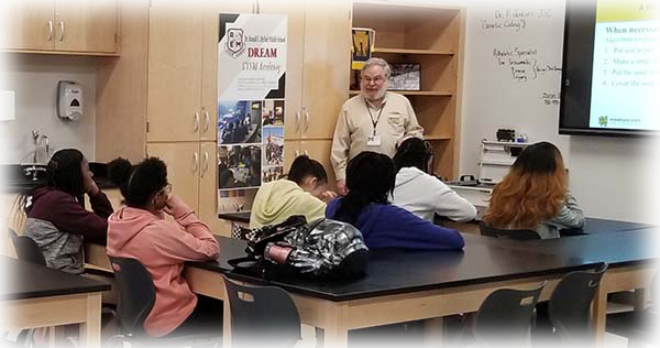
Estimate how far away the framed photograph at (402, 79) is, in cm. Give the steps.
Opposite edges: (389, 77), (420, 77)
Actual span ≈ 24.1 cm
Apparent span = 420 - 389 = 31 px
Focal length ≈ 1050 px
Depth = focal length × actual span / apparent span = 1050 × 24.1 / 31 = 816.3 cm
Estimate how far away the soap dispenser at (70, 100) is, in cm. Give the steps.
Opposite edges: (70, 80), (70, 120)
Actual span ≈ 25.5 cm
Apparent span = 120 - 80 = 40 px
Depth = focal length × actual span / apparent span = 1050 × 25.5 / 40 = 669.4 cm
